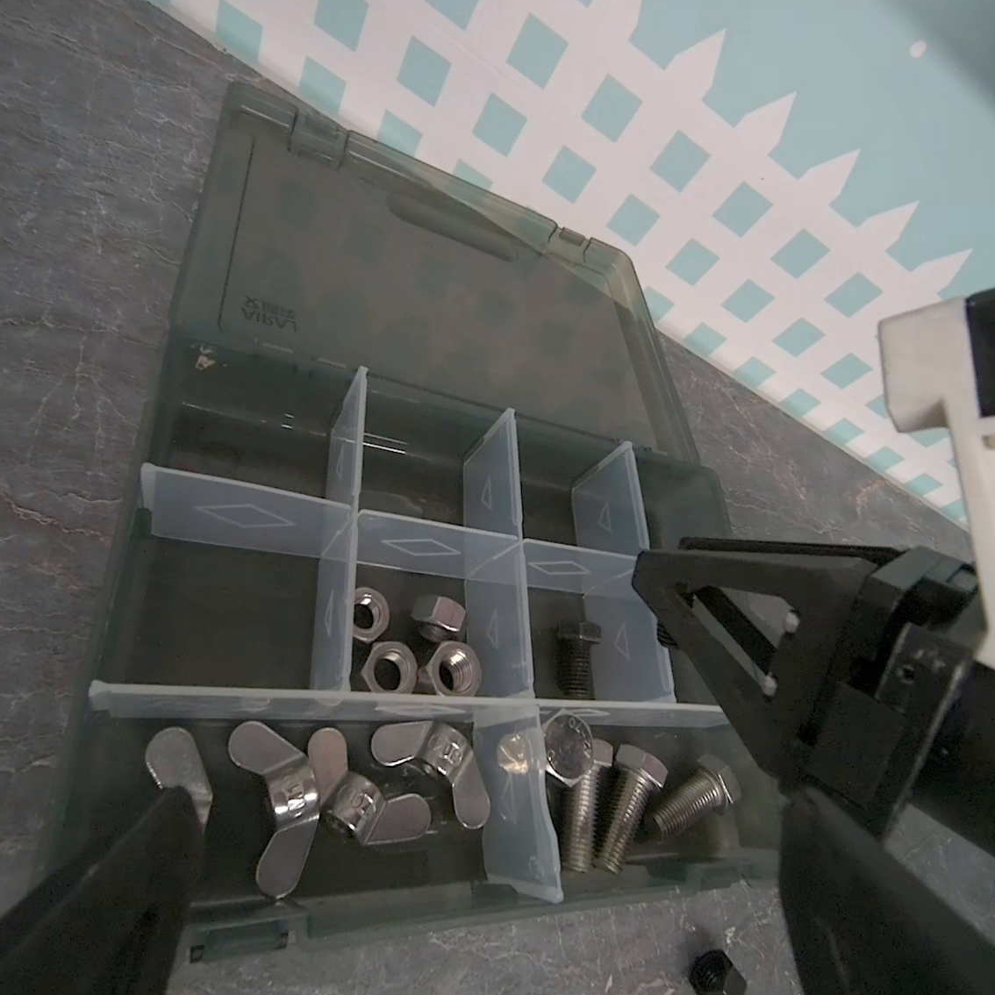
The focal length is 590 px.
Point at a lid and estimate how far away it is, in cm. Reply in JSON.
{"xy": [356, 261], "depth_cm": 34.6}
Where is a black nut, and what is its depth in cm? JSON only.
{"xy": [719, 984], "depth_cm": 25.8}
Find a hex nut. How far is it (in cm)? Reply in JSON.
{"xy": [438, 612], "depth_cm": 25.6}
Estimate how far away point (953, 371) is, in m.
0.15
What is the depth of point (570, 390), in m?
0.39
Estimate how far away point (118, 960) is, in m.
0.08
